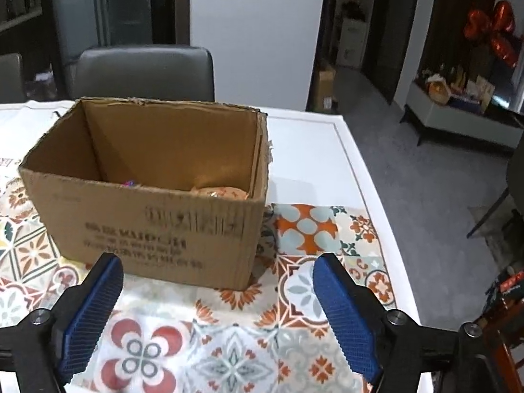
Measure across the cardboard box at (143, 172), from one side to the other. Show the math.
True size ≈ 20.0 cm
Edges: (131, 272), (152, 100)
Size in the image = √((152 − 131)² + (272 − 100)²) = 173 px
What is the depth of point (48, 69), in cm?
225.9
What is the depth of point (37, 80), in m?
2.067
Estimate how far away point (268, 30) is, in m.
1.222
